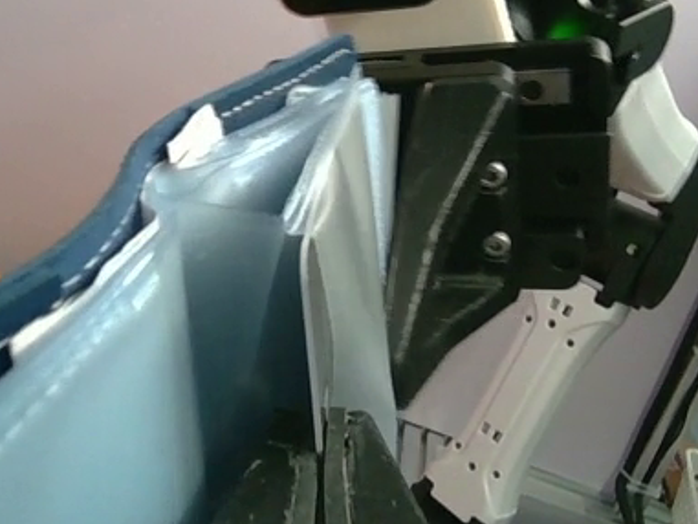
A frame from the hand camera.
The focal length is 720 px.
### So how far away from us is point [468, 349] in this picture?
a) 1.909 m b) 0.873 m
b)

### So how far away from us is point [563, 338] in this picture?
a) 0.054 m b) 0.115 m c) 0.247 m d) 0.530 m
d)

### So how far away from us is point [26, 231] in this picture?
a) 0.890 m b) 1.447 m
a)

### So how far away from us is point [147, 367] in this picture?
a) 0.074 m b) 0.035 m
a)

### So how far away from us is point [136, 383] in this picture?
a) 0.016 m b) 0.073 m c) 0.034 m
b)

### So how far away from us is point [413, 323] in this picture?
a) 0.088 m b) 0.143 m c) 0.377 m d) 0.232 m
b)

